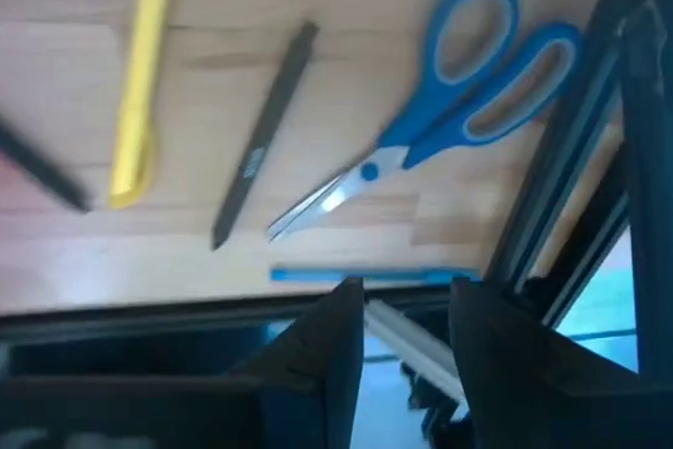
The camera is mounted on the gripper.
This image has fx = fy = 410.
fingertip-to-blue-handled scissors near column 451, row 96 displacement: right by 3.0 centimeters / up by 4.3 centimeters / forward by 11.0 centimeters
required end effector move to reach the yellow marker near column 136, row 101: left by 10.8 centimeters / up by 4.3 centimeters / forward by 8.2 centimeters
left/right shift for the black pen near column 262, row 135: left by 6.2 centimeters
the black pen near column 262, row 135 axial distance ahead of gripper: 10.6 centimeters
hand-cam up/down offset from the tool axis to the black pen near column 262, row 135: up by 2.5 centimeters
